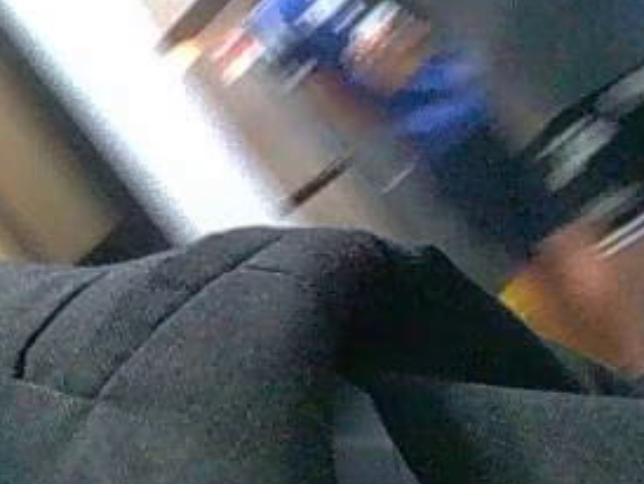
### From this vantage point, how far off is the spot at pixel (292, 273) in inches? Answer in a sentence.
The spot at pixel (292, 273) has a depth from the camera of 3.9 inches.

### From this vantage point, how far off is the spot at pixel (266, 323) in inches? Answer in a sentence.
The spot at pixel (266, 323) has a depth from the camera of 3.6 inches.

### From this vantage point, how far off is the spot at pixel (316, 431) in inches? Answer in a sentence.
The spot at pixel (316, 431) has a depth from the camera of 3.2 inches.

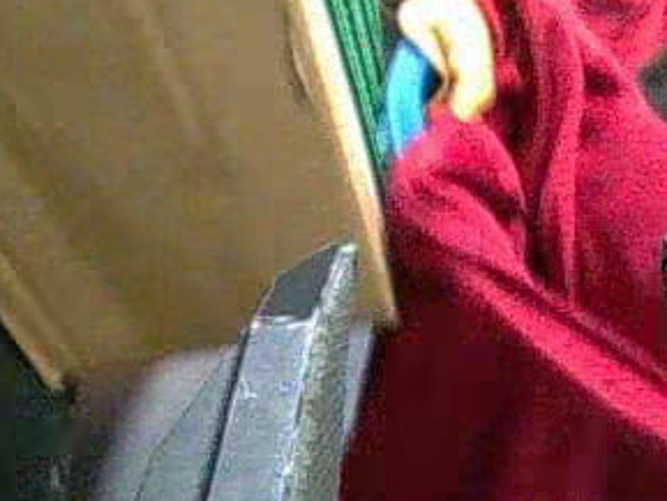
### From this vantage point, how far off is the spot at pixel (241, 88) in inches? Answer in a sentence.
The spot at pixel (241, 88) has a depth from the camera of 9.2 inches.

### From this vantage point, how far off is the spot at pixel (370, 95) in inches? Answer in a sentence.
The spot at pixel (370, 95) has a depth from the camera of 12.9 inches.

### From this vantage point, how far off is the spot at pixel (430, 100) in inches? Answer in a sentence.
The spot at pixel (430, 100) has a depth from the camera of 14.0 inches.

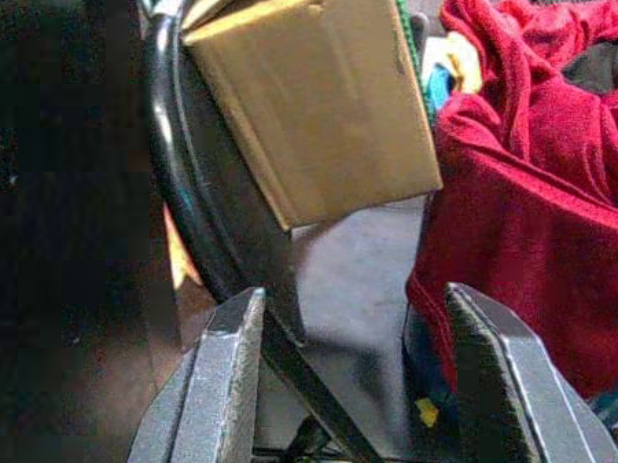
### From this vantage point, how far off is the spot at pixel (425, 397) in inches? Answer in a sentence.
The spot at pixel (425, 397) has a depth from the camera of 21.8 inches.

### From this vantage point, how far off is the spot at pixel (500, 438) in inches? Answer in a sentence.
The spot at pixel (500, 438) has a depth from the camera of 3.1 inches.

### From this vantage point, how far off is the spot at pixel (607, 362) in inches? Answer in a sentence.
The spot at pixel (607, 362) has a depth from the camera of 13.7 inches.

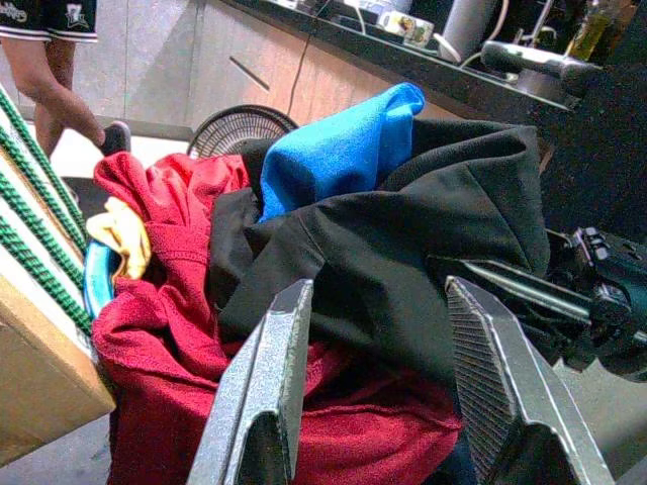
### From this vantage point, how far off is the spot at pixel (395, 416) in inches? Answer in a sentence.
The spot at pixel (395, 416) has a depth from the camera of 9.1 inches.

### From this vantage point, how far off is the spot at pixel (375, 261) in inches? Answer in a sentence.
The spot at pixel (375, 261) has a depth from the camera of 8.6 inches.

### From this vantage point, how far off is the spot at pixel (435, 221) in inches? Answer in a sentence.
The spot at pixel (435, 221) has a depth from the camera of 8.2 inches.

